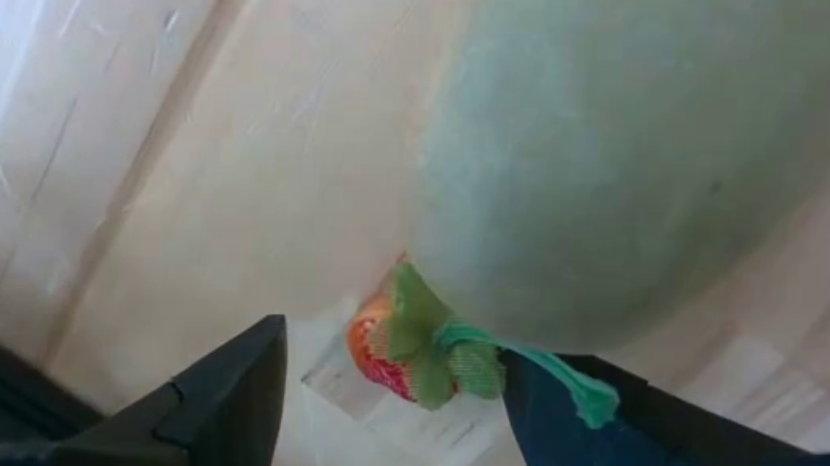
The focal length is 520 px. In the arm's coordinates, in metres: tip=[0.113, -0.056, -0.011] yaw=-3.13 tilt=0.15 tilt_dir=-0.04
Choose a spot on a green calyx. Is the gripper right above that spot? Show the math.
Green calyx: at (393, 348)
Where the gripper would land: (393, 339)
Gap right in the picture ≈ 0.001 m
Gap up in the picture ≈ 0.003 m
Picture right, in the arm's axes = (cos(yaw), sin(yaw)) = (cos(-3.13), sin(-3.13)) = (-1.000, -0.012)
Picture up, in the arm's axes = (-sin(yaw), cos(yaw)) = (0.012, -1.000)
Move = gap right × picture right + gap up × picture up = 0.001 × (-1.000, -0.012) + 0.003 × (0.012, -1.000) = (-0.001, -0.003) m
New position = tip + move = (0.113, -0.056) + (-0.001, -0.003) = (0.112, -0.059) m
Distance to move = √((-0.001)² + (-0.003)²) = 0.003 m
Lined up (within 0.02 m)? 0.003 < 0.02, so yes
